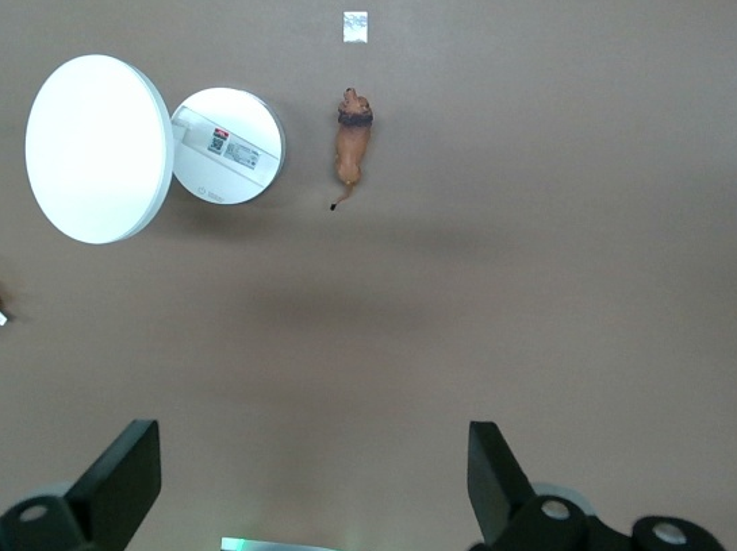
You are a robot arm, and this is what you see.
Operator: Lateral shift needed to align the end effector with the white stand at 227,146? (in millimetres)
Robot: left by 114 millimetres
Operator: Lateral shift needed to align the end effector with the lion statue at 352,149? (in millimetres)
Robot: right by 13 millimetres
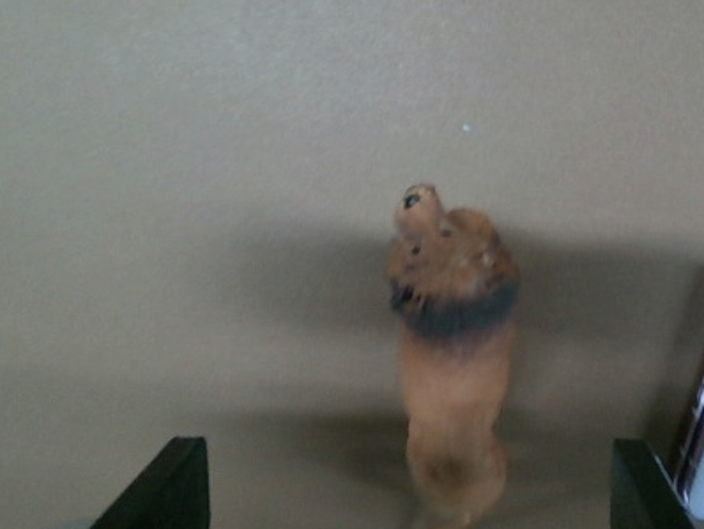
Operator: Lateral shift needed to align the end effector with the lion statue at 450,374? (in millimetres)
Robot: right by 9 millimetres
